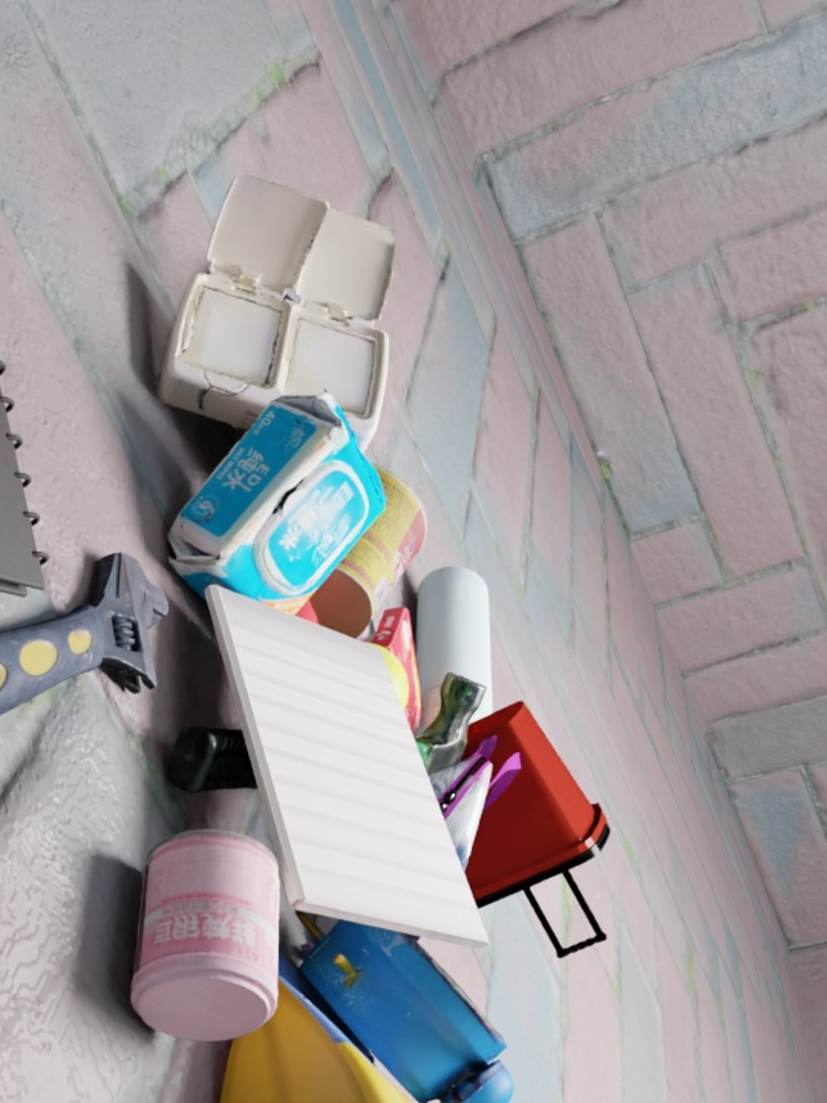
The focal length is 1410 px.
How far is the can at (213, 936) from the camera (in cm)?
66.1
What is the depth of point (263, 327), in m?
0.86
